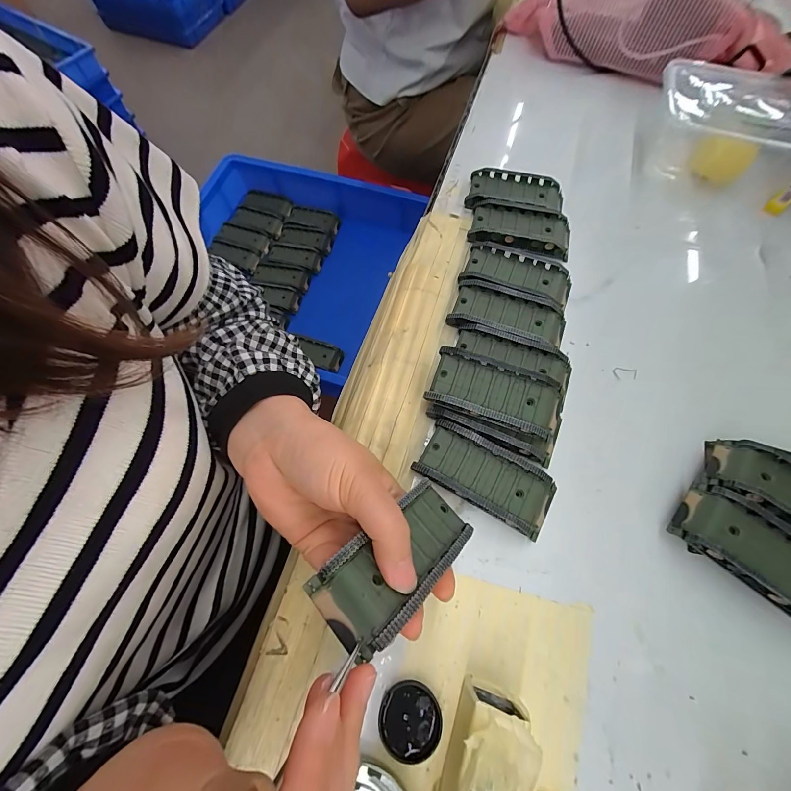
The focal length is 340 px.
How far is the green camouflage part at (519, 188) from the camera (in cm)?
34.9
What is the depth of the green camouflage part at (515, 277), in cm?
31.1
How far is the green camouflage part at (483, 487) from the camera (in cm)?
24.5
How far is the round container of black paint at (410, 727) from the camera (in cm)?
20.0
